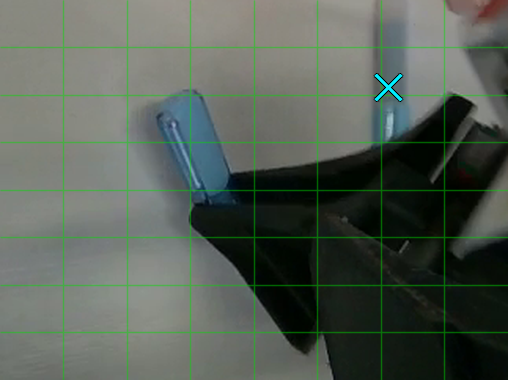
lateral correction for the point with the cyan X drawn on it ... right
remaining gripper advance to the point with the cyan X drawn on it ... 21 centimetres
